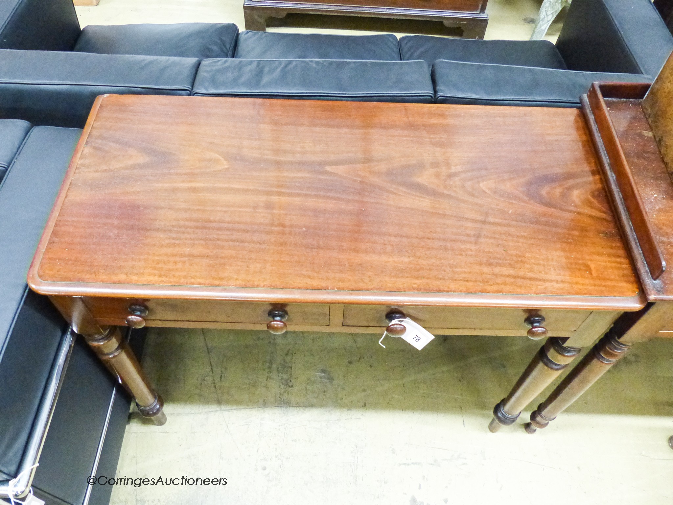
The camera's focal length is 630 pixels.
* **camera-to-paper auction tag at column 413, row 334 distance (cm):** 113.7
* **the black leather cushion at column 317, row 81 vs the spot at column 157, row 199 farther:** black leather cushion at column 317, row 81
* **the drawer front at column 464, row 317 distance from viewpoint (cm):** 113.9
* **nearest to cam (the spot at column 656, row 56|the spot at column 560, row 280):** spot at column 560, row 280
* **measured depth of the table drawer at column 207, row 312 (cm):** 113.7
